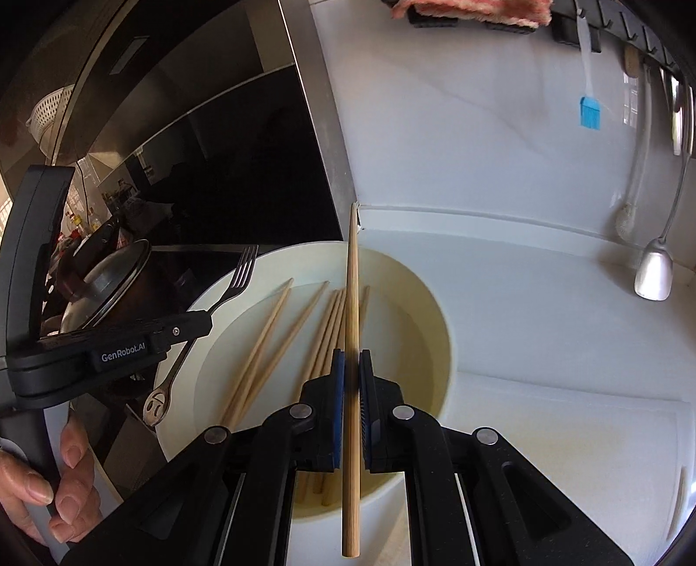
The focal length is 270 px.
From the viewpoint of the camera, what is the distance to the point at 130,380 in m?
0.253

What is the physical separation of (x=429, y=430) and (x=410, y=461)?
0.011 metres

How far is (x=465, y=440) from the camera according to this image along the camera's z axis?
0.217 feet

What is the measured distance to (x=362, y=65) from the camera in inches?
11.15

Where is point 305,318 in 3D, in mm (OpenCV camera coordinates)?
(-49, 41, 307)

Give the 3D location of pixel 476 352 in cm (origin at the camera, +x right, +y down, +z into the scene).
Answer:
(13.6, 7.2, 25.6)

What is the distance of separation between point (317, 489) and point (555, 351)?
0.279 meters

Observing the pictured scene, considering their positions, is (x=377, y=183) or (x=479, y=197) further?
(x=377, y=183)

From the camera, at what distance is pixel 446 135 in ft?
1.041

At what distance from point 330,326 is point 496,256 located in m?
0.264

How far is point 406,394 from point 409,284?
10.5 cm

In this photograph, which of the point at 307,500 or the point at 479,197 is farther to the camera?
the point at 479,197

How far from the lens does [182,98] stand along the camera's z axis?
0.997 feet

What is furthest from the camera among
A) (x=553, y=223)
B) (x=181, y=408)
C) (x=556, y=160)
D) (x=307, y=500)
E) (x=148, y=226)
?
(x=148, y=226)

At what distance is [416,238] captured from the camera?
0.422 m

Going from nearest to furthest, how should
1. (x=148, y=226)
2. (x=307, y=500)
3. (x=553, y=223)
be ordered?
(x=307, y=500)
(x=553, y=223)
(x=148, y=226)

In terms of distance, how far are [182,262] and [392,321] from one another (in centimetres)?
53.5

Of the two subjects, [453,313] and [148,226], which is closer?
[453,313]

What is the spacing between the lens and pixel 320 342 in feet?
0.909

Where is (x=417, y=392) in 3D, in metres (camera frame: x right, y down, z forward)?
(0.062, 0.097, 0.220)

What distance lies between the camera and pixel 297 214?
41.0cm

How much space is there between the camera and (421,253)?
39.1cm

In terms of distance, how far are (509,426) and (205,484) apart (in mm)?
239
